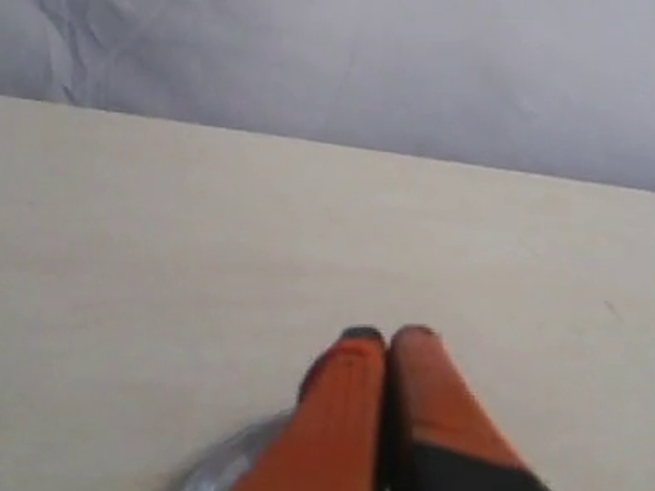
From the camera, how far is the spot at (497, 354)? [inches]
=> 21.3 inches
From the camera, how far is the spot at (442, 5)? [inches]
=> 28.6 inches
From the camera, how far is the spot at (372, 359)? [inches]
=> 4.1 inches
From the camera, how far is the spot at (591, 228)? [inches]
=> 27.7 inches
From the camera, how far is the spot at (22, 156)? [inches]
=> 21.2 inches
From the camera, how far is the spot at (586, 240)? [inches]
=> 27.0 inches
